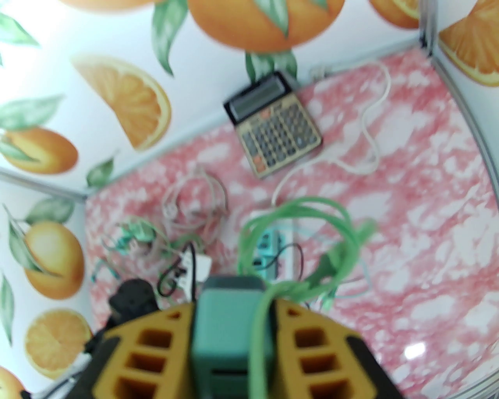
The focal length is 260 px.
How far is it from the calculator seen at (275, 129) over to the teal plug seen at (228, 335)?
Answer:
~45.3 centimetres
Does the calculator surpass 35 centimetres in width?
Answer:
no
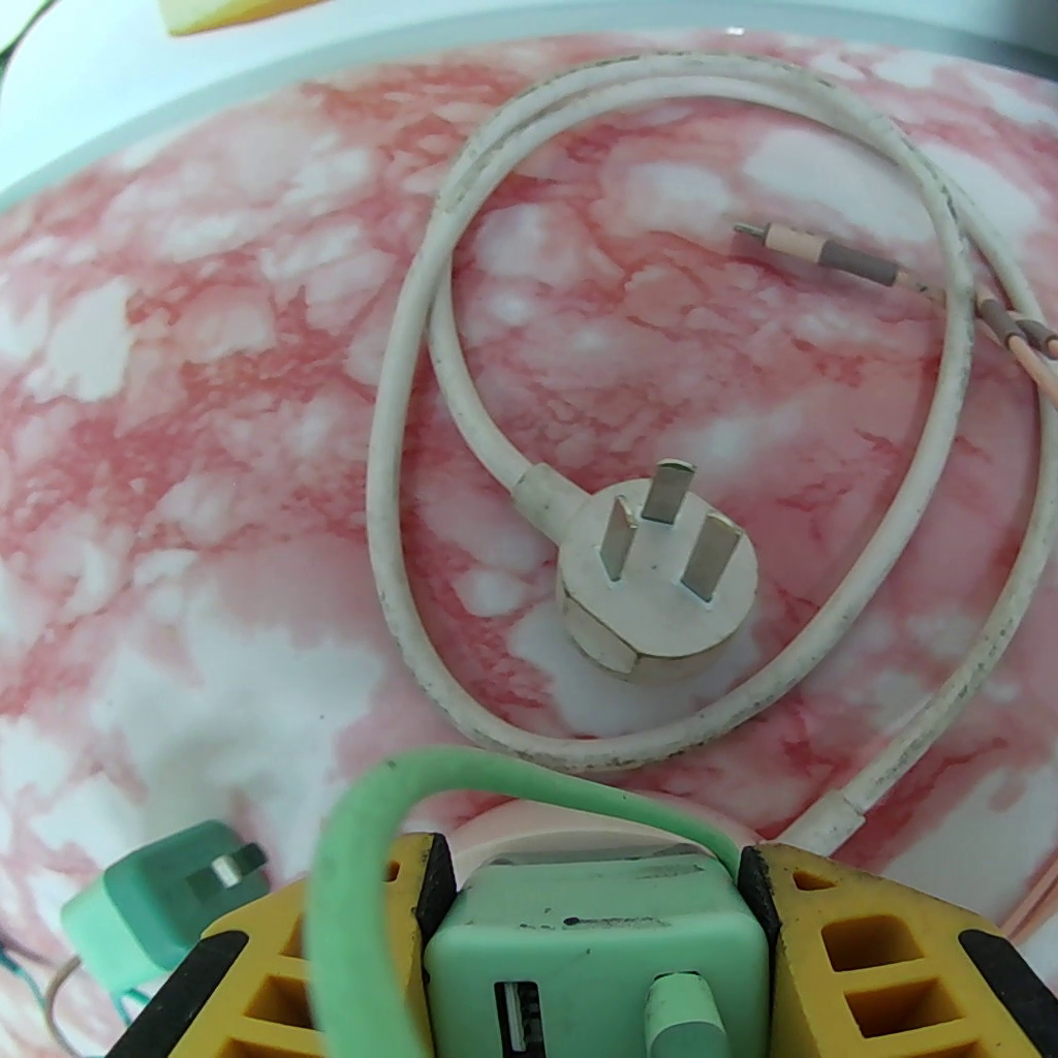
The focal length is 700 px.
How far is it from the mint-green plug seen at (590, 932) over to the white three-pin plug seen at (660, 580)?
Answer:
~6.9 centimetres
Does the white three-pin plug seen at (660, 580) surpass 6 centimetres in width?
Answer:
no
